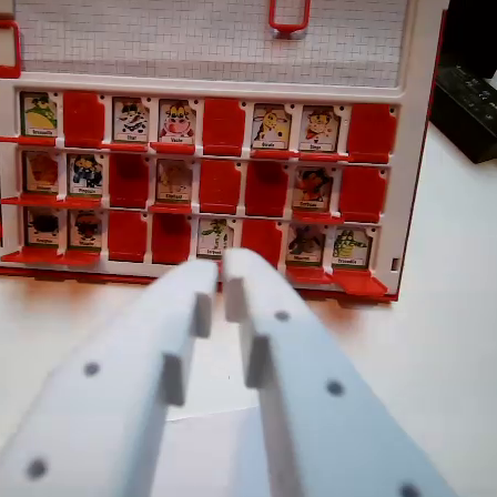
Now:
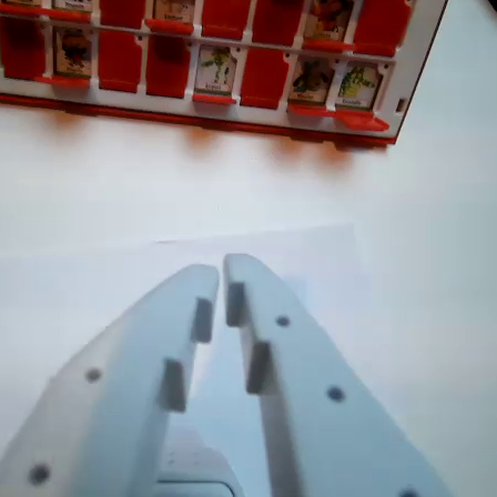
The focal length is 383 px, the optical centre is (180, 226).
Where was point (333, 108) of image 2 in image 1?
[330, 269]
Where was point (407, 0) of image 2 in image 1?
[381, 174]
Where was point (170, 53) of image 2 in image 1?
[172, 227]
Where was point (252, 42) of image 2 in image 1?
[245, 215]
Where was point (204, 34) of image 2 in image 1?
[202, 211]
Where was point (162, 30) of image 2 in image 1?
[164, 208]
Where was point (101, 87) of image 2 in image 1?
[110, 258]
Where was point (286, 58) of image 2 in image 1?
[279, 226]
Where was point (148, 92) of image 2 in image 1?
[154, 261]
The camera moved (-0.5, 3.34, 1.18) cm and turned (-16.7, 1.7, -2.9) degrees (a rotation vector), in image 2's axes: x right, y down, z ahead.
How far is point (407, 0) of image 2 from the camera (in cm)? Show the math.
Same point in image 1: (381, 174)
Lens distortion: small
With the camera's turn undone = (381, 174) rotated by (16.7, -1.7, 2.9) degrees = (388, 65)
Shift in y = 65 - 0 = 65 px
Pixels from centre = 65 - 226 = -161 px
Depth = (focal length * move down - pixels from centre * move ahead) / shift = (383 * 3.34 - (-161) * 1.18) / 65 = (1279.22 - (-189.98)) / 65 = 1469.2 / 65 = 22.6 cm
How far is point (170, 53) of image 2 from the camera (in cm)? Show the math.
Same point in image 1: (172, 227)
Lens distortion: small
With the camera's turn undone = (172, 227) rotated by (16.7, -1.7, 2.9) degrees = (163, 111)
Shift in y = 111 - 53 = 58 px
Pixels from centre = 111 - 226 = -115 px
Depth = (focal length * move down - pixels from centre * move ahead) / shift = (383 * 3.34 - (-115) * 1.18) / 58 = (1279.22 - (-135.7)) / 58 = 1414.92 / 58 = 24.4 cm
